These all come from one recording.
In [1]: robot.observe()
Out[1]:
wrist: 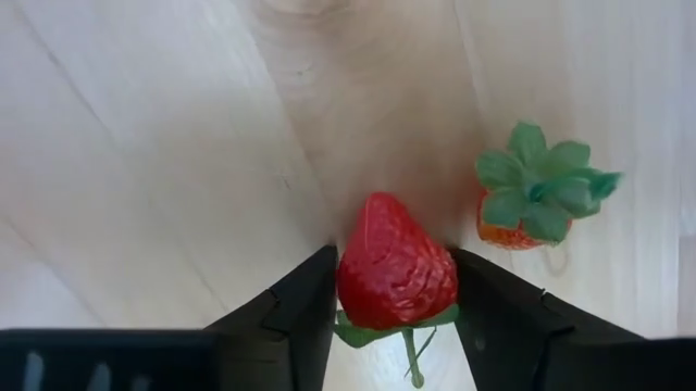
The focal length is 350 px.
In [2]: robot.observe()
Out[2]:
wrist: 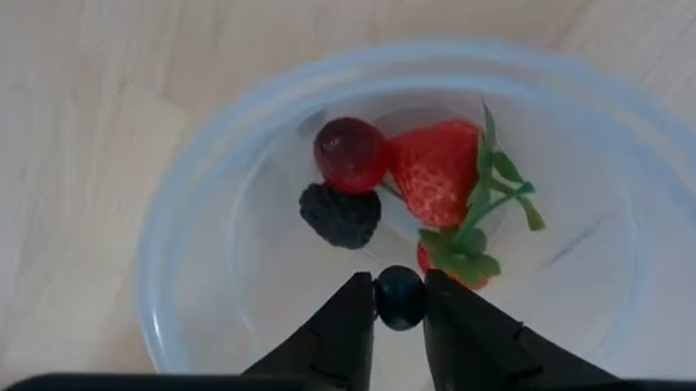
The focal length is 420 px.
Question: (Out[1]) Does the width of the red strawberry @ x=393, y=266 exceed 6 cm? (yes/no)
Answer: no

